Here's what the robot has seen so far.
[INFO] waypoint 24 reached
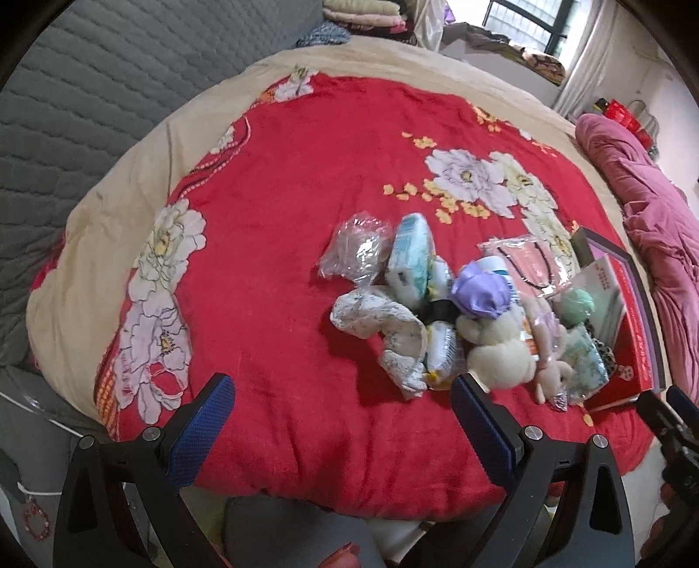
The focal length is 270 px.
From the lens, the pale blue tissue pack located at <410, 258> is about 7.9 in away.
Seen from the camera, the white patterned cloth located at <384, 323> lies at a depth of 6.7 in.
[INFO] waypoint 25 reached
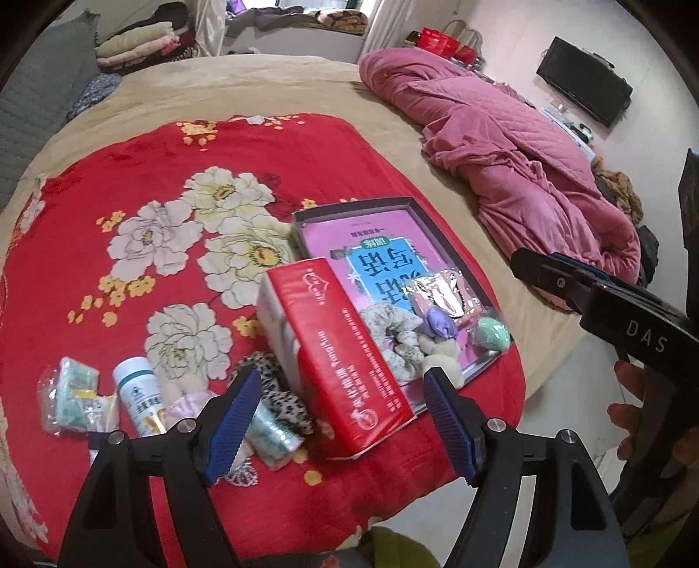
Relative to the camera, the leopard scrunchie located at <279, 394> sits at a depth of 8.8 in.
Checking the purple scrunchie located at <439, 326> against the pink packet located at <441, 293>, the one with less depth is the purple scrunchie.
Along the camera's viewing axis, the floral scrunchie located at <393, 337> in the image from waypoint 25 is 13.1 in out.
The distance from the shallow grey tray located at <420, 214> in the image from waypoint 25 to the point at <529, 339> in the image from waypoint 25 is 12.0 in.
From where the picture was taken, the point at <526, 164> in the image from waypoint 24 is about 16.8 in away.
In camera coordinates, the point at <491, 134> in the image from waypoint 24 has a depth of 17.9 in.
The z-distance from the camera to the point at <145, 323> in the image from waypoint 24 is 7.4 in.
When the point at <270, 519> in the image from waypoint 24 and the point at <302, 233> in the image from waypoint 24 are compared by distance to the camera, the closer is the point at <270, 519> in the image from waypoint 24.
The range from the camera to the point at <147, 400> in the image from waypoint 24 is 6.2 in.
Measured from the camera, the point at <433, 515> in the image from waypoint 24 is 6.2 in away.
